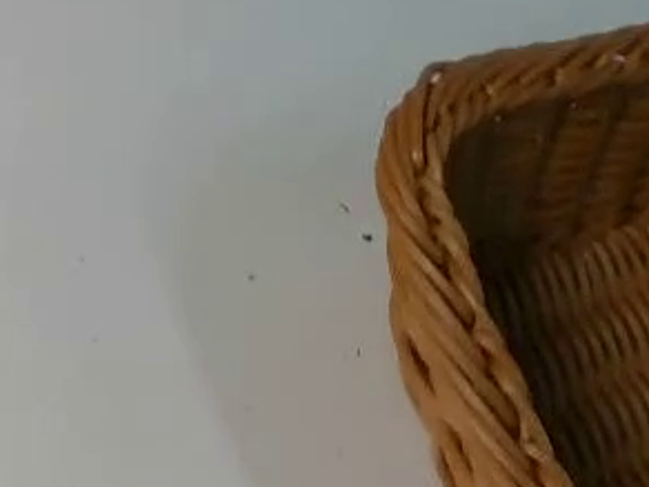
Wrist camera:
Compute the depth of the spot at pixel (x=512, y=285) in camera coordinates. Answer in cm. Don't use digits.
thirty-seven centimetres
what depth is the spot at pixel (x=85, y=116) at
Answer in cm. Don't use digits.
thirty-six centimetres
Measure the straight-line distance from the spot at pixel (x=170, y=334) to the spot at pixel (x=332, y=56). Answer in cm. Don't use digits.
ten centimetres
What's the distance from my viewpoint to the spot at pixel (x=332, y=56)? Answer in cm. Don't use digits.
forty centimetres
